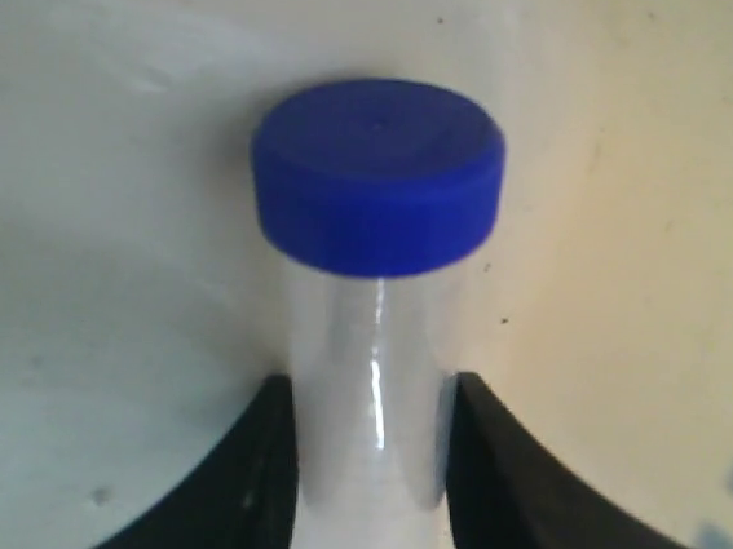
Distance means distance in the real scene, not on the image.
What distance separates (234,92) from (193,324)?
0.125 ft

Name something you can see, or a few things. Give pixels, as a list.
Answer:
- blue-capped tube (372,346)

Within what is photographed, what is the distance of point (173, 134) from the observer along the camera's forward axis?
3.48 inches

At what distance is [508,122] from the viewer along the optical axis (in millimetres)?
115

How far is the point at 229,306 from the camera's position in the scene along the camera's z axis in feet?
0.35

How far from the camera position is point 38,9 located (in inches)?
2.99

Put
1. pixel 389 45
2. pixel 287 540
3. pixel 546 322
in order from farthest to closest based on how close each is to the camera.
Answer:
pixel 546 322, pixel 389 45, pixel 287 540

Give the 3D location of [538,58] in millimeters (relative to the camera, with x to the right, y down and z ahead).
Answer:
(31, -38, 112)

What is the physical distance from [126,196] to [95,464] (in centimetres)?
4.8

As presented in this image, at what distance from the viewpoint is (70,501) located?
10.9 cm

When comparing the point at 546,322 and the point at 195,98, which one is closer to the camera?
the point at 195,98

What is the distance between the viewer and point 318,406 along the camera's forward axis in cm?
10.8

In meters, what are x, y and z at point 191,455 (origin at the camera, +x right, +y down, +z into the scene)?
(-0.031, 0.032, 0.115)

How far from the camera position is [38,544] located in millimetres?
109

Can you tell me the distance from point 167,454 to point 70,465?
1.5 centimetres

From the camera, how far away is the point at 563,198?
0.13m

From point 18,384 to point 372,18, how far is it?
0.08 m

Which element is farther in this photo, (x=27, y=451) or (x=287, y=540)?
(x=27, y=451)
